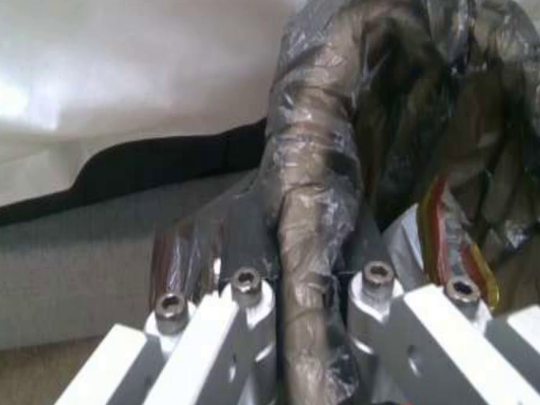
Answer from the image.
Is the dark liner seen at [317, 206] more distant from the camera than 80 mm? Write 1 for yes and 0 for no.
1
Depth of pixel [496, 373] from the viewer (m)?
0.074
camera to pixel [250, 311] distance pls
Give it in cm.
10.0
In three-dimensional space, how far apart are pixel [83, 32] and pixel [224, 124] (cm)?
11.1
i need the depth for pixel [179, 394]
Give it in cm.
7.4
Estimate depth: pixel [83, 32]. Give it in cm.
20.1
